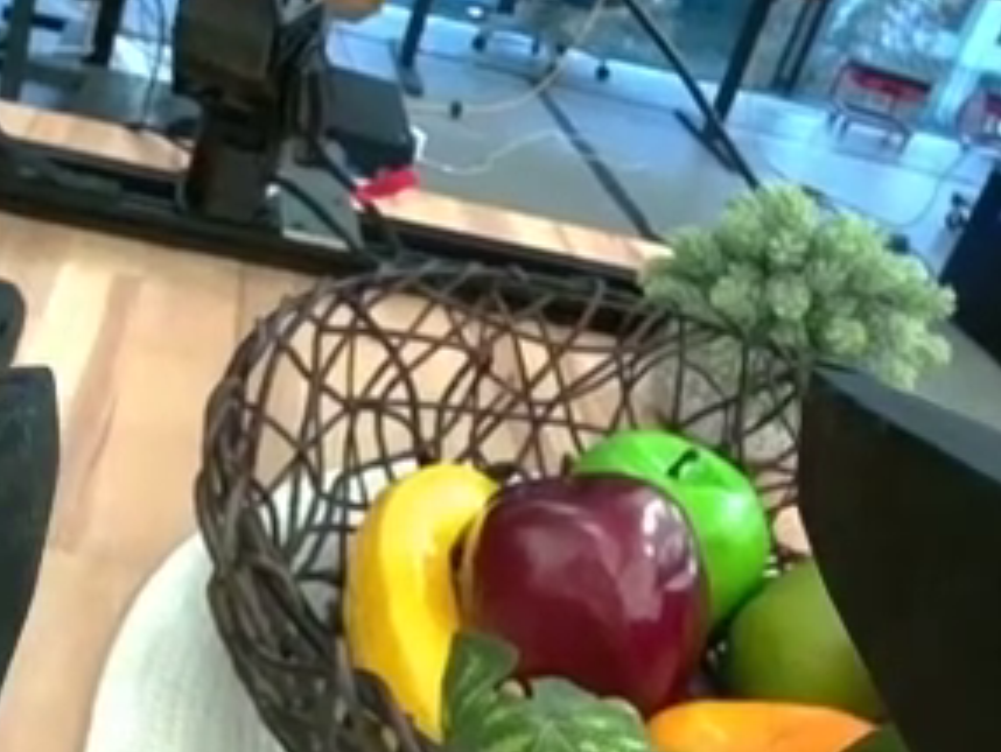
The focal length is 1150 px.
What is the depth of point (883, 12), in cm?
448.6
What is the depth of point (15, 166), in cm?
66.6
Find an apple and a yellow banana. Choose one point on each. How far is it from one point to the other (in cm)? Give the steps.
Apple: pixel (579, 557), depth ≈ 34.2 cm
Yellow banana: pixel (400, 596), depth ≈ 36.9 cm
Difference across the image ≈ 5.6 cm
Depth difference = 36.9 − 34.2 = 2.7 cm
Distance = √(difference across the image² + depth difference²) = √(5.6² + 2.7²) = 6.2 cm
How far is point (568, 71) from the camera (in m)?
4.638
